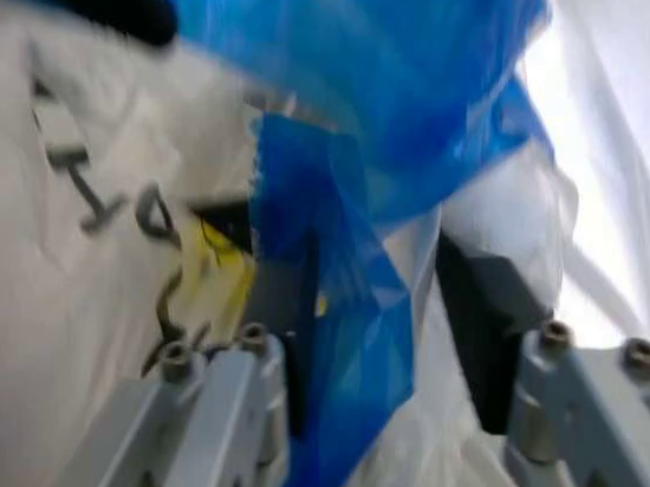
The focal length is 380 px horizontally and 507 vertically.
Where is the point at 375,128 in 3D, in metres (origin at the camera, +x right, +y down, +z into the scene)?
(0.014, -0.023, 0.105)

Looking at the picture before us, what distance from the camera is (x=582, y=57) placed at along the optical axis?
0.683 feet

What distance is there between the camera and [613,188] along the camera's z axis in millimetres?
196

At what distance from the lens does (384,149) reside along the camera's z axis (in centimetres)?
10.7

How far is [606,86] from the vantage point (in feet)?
0.68

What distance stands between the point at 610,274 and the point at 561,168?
0.150ft

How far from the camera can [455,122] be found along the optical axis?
0.10 metres

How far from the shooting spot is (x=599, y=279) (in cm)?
18.4

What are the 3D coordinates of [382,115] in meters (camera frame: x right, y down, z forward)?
(0.015, -0.026, 0.103)

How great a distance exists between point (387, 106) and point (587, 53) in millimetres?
174

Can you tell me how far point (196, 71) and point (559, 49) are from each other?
0.678ft

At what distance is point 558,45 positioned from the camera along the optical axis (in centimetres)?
20.8

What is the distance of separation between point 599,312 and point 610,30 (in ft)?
0.38

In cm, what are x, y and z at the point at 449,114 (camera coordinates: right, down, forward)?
(3.3, -2.6, 10.3)

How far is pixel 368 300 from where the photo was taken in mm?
106

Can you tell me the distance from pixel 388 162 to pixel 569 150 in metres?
0.14

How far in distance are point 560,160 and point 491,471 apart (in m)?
0.13

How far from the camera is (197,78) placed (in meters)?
0.23
